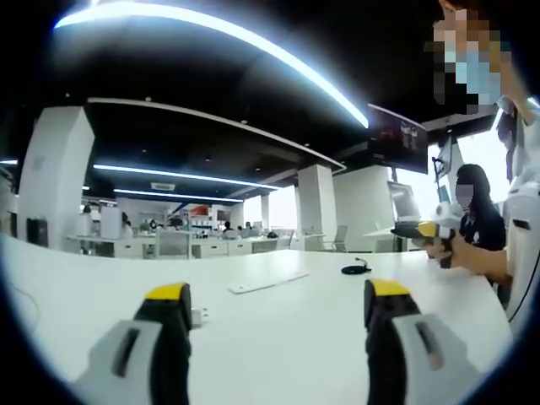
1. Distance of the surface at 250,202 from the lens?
~633 centimetres
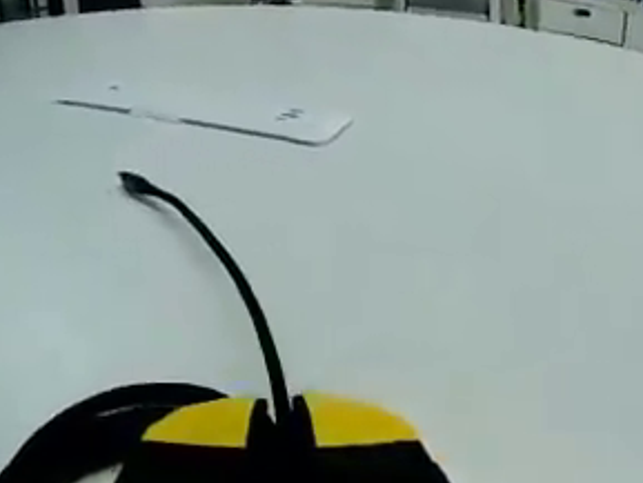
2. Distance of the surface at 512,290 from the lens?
~17 centimetres
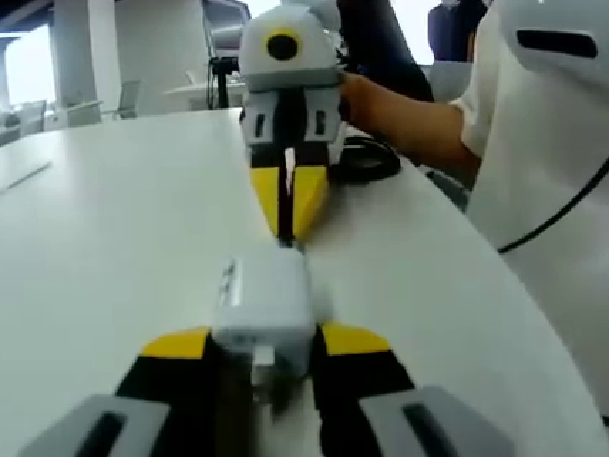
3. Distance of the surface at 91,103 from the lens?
~272 centimetres
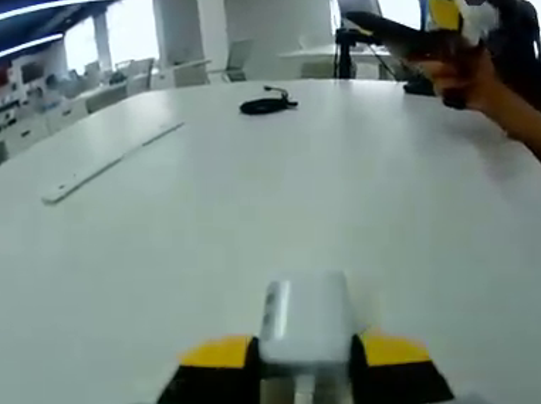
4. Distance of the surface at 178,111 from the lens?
~64 centimetres
